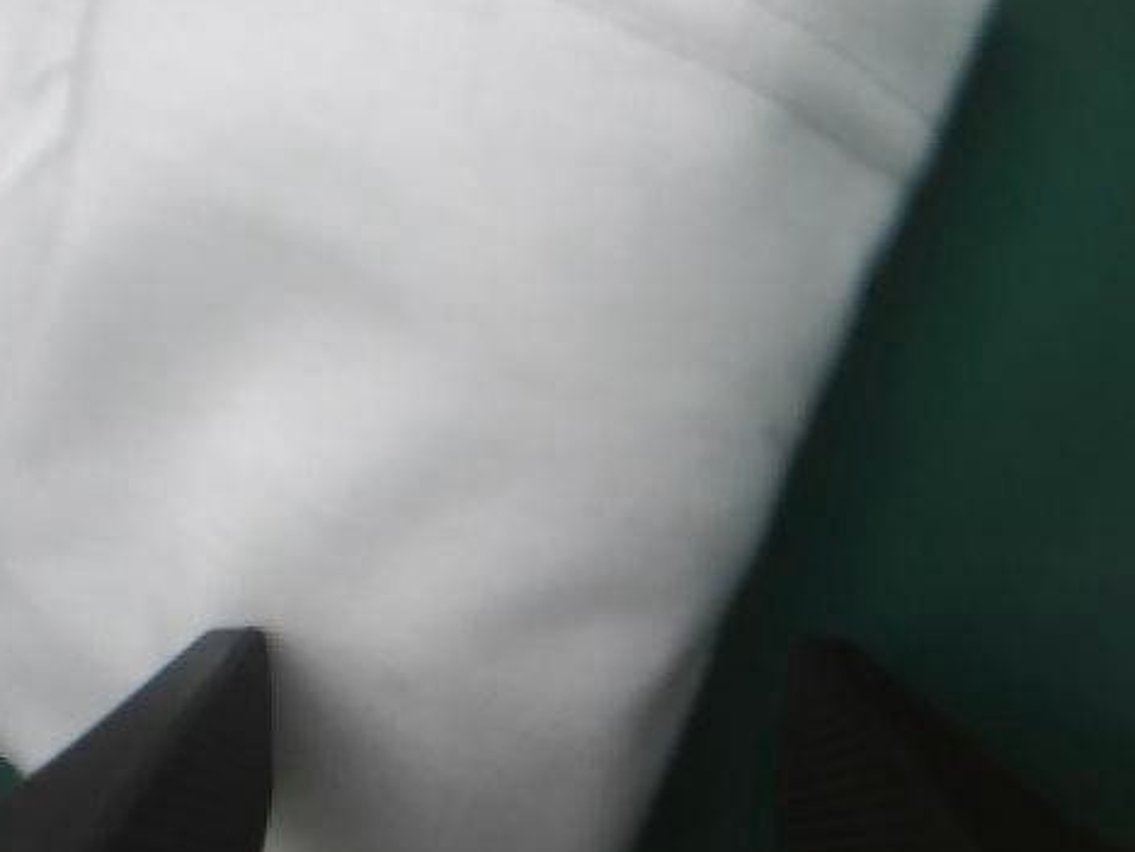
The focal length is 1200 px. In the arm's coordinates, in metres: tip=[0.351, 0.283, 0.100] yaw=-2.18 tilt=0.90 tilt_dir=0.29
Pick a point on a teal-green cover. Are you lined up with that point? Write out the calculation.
Teal-green cover: pixel (1099, 362)
Where the gripper would land if lowered straight down: (526, 717)
Error right in the picture ≈ 0.050 m
Error up in the picture ≈ 0.034 m
Picture right, in the arm's axes = (cos(yaw), sin(yaw)) = (cos(-2.18), sin(-2.18)) = (-0.572, -0.820)
Picture up, in the arm's axes = (-sin(yaw), cos(yaw)) = (0.820, -0.572)
Move = error right * picture right + error up * picture up = 0.050 * (-0.572, -0.820) + 0.034 * (0.820, -0.572) = (-0.001, -0.060) m
New position = tip + move = (0.351, 0.283) + (-0.001, -0.060) = (0.350, 0.223) m
Distance to move = sqrt((-0.001)^2 + (-0.060)^2) = 0.060 m
Lined up (within 0.02 m)? 0.060 >= 0.02, so no
